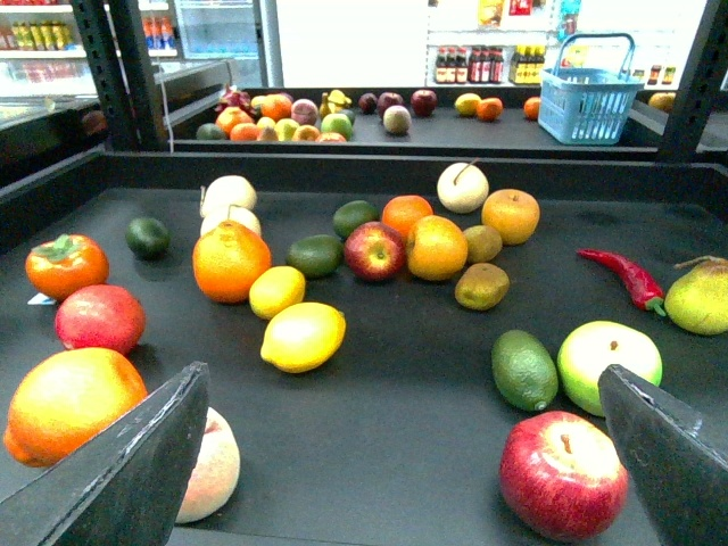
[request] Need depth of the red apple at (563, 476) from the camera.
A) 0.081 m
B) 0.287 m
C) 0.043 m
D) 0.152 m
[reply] B
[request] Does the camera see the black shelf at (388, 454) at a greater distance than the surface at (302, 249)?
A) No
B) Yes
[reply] A
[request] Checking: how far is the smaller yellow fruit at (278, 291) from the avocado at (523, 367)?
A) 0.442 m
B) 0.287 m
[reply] B
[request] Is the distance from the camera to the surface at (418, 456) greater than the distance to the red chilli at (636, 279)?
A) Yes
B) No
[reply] B
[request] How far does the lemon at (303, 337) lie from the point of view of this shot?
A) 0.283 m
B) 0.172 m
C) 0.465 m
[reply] C
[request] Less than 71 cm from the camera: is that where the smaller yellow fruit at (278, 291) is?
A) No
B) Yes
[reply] B
